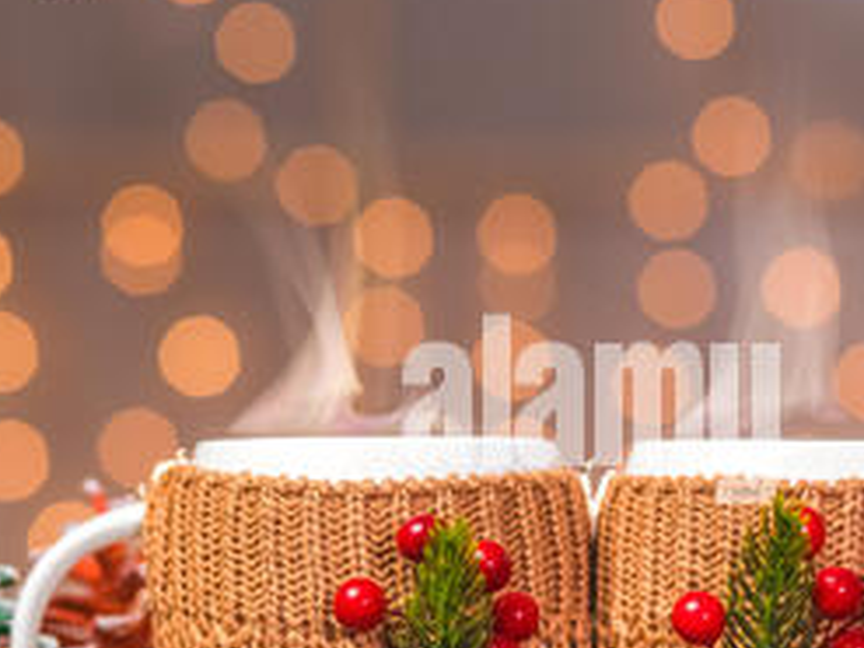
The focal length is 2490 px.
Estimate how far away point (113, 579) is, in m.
0.64
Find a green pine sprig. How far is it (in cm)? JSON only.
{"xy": [771, 611], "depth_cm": 52.8}
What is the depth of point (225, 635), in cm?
53.7
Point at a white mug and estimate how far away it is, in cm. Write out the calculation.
Location: (250, 460)
Edge pixels: (12, 628), (536, 439)
Size in pixels = √((536 - 12)² + (628 - 439)²) = 557 px
Real size ≈ 12.1 cm
Distance from the camera = focal length × real size / size in pixels = 2490 × 12.1 / 557 = 54.1 cm
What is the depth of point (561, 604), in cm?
54.5
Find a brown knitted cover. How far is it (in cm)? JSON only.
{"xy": [292, 639], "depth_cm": 53.3}
